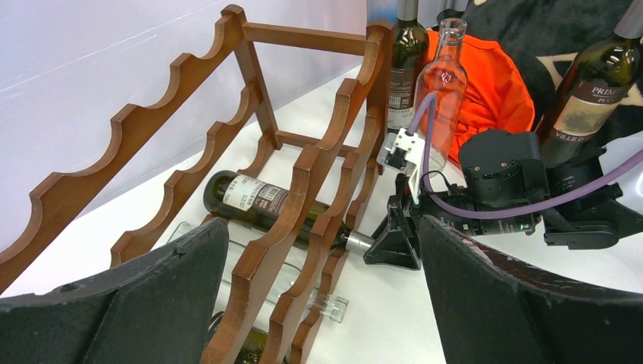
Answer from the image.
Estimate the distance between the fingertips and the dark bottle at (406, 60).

~41.3 cm

